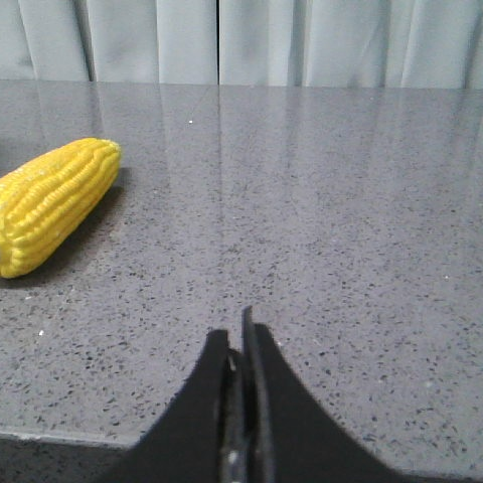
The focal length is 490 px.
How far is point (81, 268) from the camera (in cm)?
29.7
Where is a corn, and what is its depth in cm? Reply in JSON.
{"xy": [10, 226], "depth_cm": 26.3}
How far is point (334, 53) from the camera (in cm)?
71.9
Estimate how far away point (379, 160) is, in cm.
46.2
